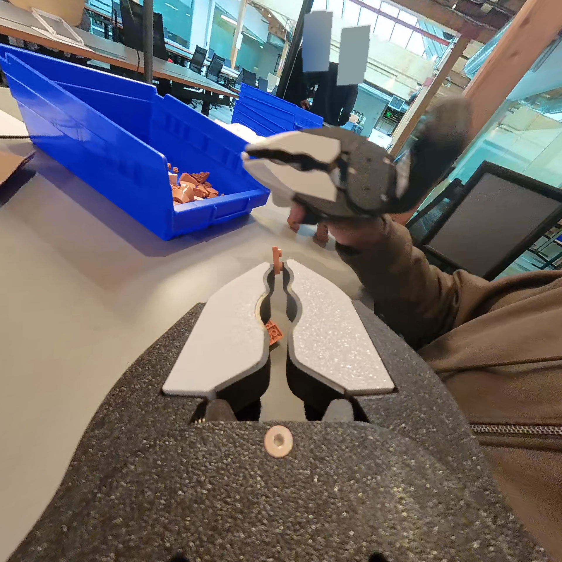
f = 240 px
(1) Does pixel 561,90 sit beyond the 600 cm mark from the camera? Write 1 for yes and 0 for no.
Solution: 0
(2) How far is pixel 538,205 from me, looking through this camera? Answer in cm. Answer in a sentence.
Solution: Pixel 538,205 lies at roughly 65.2 cm from the camera.
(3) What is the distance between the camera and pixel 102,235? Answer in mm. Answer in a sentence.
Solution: The camera sees pixel 102,235 at a depth of 257 mm.
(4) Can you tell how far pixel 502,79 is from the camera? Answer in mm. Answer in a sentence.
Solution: Pixel 502,79 appears at a camera distance of 1219 mm.
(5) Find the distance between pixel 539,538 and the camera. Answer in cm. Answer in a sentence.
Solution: The estimated depth of pixel 539,538 from the camera is 13.1 cm.
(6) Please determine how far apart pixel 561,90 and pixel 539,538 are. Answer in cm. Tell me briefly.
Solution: Straight-line distance, pixel 561,90 to pixel 539,538: 578.3 cm.
